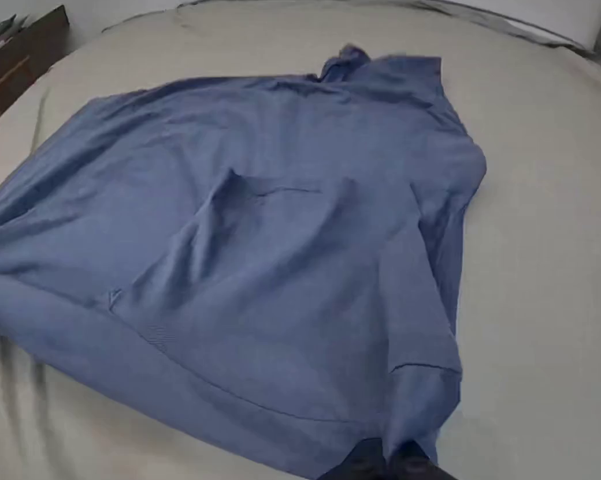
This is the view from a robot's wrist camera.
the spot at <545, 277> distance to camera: 223 mm
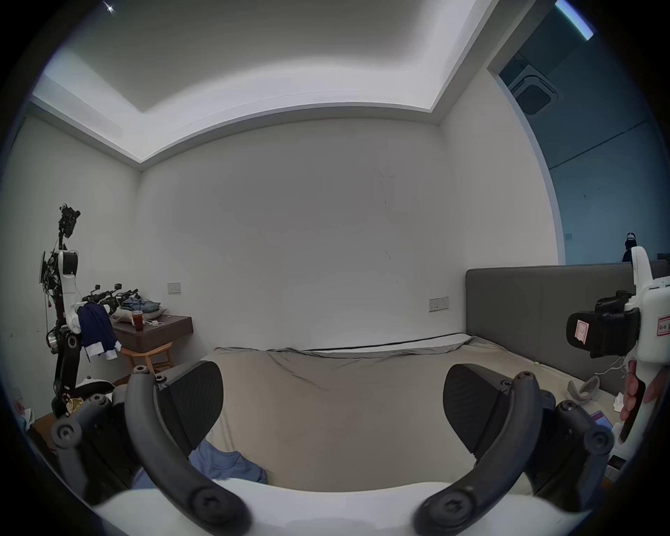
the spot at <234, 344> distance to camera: 1362 mm
